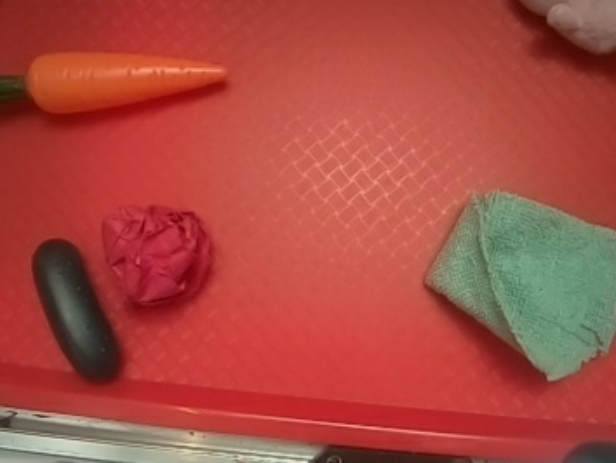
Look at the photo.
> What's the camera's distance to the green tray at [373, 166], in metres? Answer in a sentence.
I don't see the green tray anywhere in the frame.
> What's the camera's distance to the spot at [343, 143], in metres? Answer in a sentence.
The spot at [343, 143] has a depth from the camera of 0.295 metres.
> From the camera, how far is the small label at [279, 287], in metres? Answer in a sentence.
I can't tell, because I don't see any small label.
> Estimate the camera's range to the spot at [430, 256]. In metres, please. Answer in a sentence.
The camera is separated from the spot at [430, 256] by 0.284 metres.
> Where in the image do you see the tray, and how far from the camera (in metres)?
[345, 399], 0.275 metres
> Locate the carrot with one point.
[119, 80]
